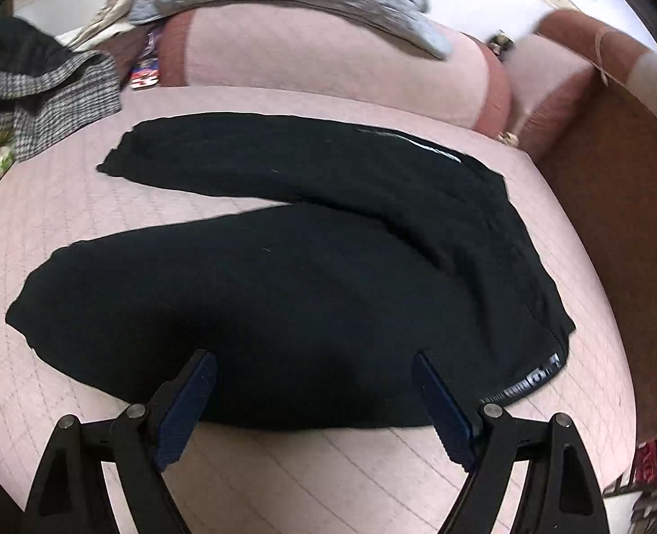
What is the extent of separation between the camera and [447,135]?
44.7 centimetres

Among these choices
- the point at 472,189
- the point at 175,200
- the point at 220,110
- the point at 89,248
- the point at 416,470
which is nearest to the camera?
the point at 416,470

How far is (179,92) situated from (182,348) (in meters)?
0.494

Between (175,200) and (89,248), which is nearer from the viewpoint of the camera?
(89,248)

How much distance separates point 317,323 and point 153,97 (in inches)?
20.48

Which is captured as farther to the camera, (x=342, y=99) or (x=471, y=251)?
(x=342, y=99)

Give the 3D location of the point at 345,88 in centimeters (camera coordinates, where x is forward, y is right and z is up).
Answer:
(46.7, 3.9, 35.5)

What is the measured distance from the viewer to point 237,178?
0.247 metres

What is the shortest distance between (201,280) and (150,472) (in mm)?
157

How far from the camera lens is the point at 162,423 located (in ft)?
0.194

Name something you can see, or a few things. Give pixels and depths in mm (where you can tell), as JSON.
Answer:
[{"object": "pink quilted bed", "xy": [69, 225]}, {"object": "brown headboard", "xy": [618, 208]}, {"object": "pink bolster", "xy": [329, 59], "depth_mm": 422}]

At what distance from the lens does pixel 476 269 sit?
23.1 centimetres

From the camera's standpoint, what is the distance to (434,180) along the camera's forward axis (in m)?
0.295

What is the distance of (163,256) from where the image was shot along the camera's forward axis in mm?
188

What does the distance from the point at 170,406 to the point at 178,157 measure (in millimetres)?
277

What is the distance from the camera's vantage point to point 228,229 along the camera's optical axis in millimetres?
216

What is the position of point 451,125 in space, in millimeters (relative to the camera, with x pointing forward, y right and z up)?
(493, 263, 300)

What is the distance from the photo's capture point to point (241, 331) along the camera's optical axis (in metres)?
0.174
